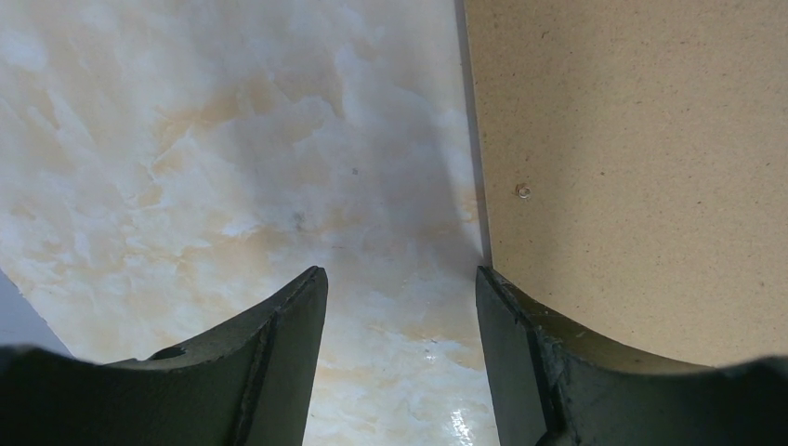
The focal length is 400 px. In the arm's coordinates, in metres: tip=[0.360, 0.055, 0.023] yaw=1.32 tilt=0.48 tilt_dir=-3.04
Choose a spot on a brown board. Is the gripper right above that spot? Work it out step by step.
Brown board: at (630, 88)
Where the gripper would land: (403, 267)
Gap right in the picture ≈ 0.066 m
Gap up in the picture ≈ 0.068 m
Picture right, in the arm's axes = (cos(yaw), sin(yaw)) = (cos(1.32), sin(1.32)) = (0.248, 0.969)
Picture up, in the arm's axes = (-sin(yaw), cos(yaw)) = (-0.969, 0.248)
Move = gap right * picture right + gap up * picture up = 0.066 * (0.248, 0.969) + 0.068 * (-0.969, 0.248) = (-0.050, 0.081) m
Goal = tip + move = (0.360, 0.055) + (-0.050, 0.081) = (0.310, 0.136) m
Distance to move = sqrt((-0.050)^2 + 0.081^2) = 0.095 m
Lined up (within 0.02 m)? 0.095 >= 0.02, so no
